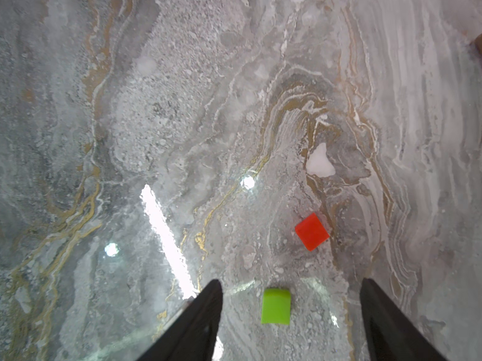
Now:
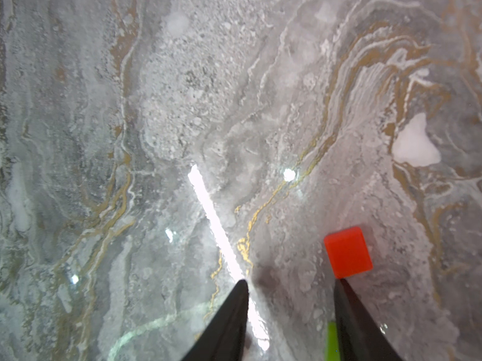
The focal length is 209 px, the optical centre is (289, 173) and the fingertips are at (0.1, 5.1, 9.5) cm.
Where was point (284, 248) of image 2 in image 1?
[232, 237]
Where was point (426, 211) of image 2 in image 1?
[327, 206]
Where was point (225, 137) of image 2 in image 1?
[186, 155]
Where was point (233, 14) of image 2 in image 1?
[193, 64]
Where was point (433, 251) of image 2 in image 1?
[332, 232]
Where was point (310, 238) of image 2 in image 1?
[251, 229]
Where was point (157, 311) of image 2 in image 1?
[122, 299]
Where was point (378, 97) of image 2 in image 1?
[296, 130]
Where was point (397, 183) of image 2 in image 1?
[309, 188]
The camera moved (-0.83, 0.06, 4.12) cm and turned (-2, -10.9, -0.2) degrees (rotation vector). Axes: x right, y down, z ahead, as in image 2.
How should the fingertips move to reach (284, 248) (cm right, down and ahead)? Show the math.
Match in image 1: (232, 237)
Lens distortion: small
Corrected for the turn = (232, 237) rotated by (2, 10.9, 0.2) degrees = (273, 227)
Disparity in y = 227 − 248 = -21 px
Pixels from centre = 227 − 173 = 54 px
Depth = (focal length × move down − pixels from centre × move ahead) ÷ disparity = (209 × 0.06 − 54 × 4.12) ÷ (-21) = (12.54 − 222.48) ÷ (-21) = -209.94 ÷ (-21) = 10.0 cm
Right of the camera ≈ -0.2 cm
Down from the camera ≈ 3.4 cm
Offset = (right, down, depth) − fingertips = (-0.2, 3.4, 10.0) − (0.1, 5.1, 9.5) = (-0.3, -1.7, 0.5) cm
Between the fingers? maybe
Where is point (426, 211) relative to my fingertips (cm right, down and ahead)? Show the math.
Match in image 1: (327, 206)
Lens distortion: small
Corrected for the turn = (327, 206) rotated by (2, 10.9, 0.2) degrees = (370, 200)
Disparity in x = 370 − 426 = -56 px
Pixels from centre = 370 − 289 = 81 px
Depth = (focal length × move right − pixels from centre × move ahead) ÷ disparity = (209 × (-0.83) − 81 × 4.12) ÷ (-56) = (-173.47 − 333.72) ÷ (-56) = -507.19 ÷ (-56) = 9.1 cm
Right of the camera = (x − centre x) × depth ÷ focal length = (426 − 289) × 9.1 ÷ 209 = 6.0 cm
Down from the camera = (y − centre y) × depth ÷ focal length = (211 − 173) × 9.1 ÷ 209 = 1.7 cm
Offset = (right, down, depth) − fingertips = (6.0, 1.7, 9.1) − (0.1, 5.1, 9.5) = (5.9, -3.4, -0.4) cm
Between the fingers? no
